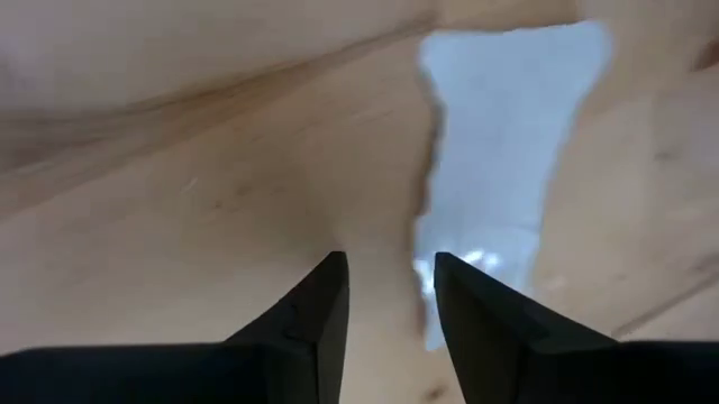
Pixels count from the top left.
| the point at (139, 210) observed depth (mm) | 86 |
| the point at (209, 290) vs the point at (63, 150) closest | point at (63, 150) |
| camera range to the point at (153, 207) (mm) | 87 |
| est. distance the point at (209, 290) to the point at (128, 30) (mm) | 65 |
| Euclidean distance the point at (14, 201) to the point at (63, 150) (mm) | 15 |
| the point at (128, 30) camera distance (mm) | 73 |
